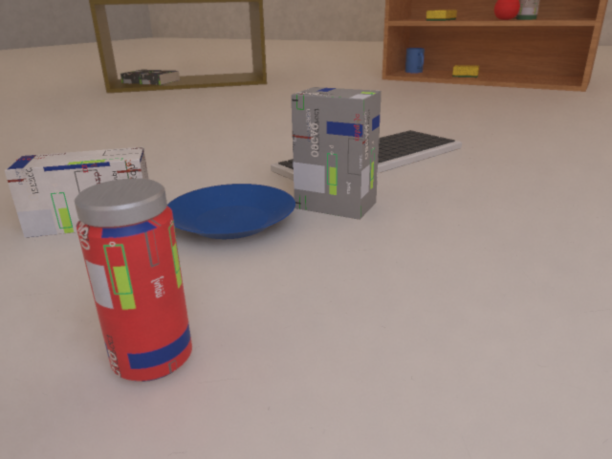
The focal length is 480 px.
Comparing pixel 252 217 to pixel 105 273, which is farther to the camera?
pixel 252 217

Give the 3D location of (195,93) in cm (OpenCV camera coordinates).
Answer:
(-36.8, -45.4, 159.1)

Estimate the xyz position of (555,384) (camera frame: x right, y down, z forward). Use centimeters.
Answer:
(18.4, 11.5, 35.2)

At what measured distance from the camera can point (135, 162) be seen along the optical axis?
59.0cm

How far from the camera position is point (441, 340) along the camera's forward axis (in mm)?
401

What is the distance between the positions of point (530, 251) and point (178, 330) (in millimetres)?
399

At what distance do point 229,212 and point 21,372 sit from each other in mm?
328

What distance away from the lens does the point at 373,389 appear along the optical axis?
1.153 ft

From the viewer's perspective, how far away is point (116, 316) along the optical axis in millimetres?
332

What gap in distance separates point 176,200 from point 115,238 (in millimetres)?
345

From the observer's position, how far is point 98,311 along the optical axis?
34.1cm

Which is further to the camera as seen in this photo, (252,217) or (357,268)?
(252,217)

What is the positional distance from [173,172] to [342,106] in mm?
373

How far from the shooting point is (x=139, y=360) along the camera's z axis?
348mm

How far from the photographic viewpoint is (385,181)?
2.507 feet

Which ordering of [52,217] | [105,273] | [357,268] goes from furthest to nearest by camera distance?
[52,217] → [357,268] → [105,273]

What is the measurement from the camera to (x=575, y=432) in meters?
0.313

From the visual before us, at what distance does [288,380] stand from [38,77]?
7.087 ft

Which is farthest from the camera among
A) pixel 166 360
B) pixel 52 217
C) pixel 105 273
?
pixel 52 217

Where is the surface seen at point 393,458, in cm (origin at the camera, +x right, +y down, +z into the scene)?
(5.5, 14.3, 29.8)

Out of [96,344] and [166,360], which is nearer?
[166,360]

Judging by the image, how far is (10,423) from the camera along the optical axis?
330mm

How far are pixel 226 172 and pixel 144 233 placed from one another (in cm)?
51.8
